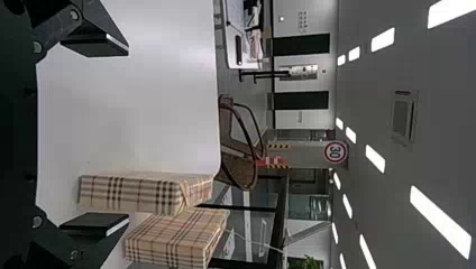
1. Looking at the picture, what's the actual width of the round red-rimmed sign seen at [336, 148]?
42.2 cm.
